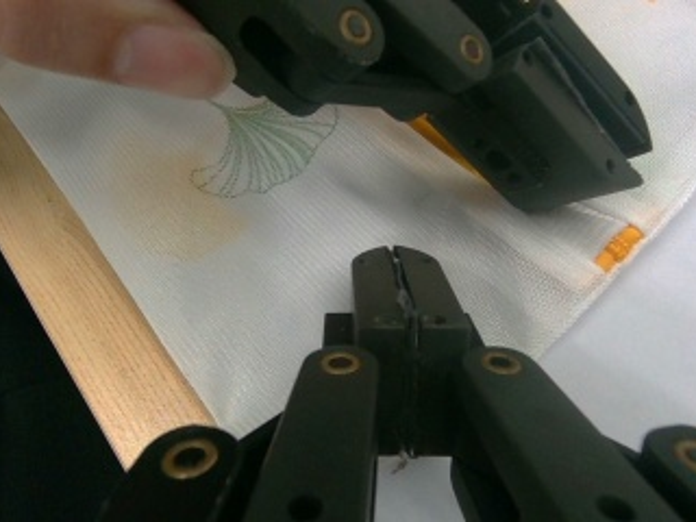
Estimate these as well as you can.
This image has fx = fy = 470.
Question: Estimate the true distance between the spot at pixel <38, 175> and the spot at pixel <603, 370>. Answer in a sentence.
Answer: The vector from the spot at pixel <38, 175> to the spot at pixel <603, 370> has a length of 0.177 m.

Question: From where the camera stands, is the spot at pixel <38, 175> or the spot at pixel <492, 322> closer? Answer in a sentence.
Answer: The spot at pixel <38, 175> and the spot at pixel <492, 322> differ in depth, and the closer of them is the spot at pixel <492, 322>.

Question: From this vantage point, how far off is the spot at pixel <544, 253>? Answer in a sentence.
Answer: The spot at pixel <544, 253> appears at a camera distance of 0.111 m.

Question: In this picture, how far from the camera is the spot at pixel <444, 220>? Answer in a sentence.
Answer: From the viewpoint of this photo, the spot at pixel <444, 220> is 0.119 m away.

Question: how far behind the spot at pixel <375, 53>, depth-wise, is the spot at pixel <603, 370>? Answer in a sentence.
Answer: Along the optical axis, the spot at pixel <603, 370> is offset behind the spot at pixel <375, 53> by 0.035 m.

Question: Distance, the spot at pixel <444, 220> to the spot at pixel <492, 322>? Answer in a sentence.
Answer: The distance separating the spot at pixel <444, 220> and the spot at pixel <492, 322> is roughly 0.028 m.

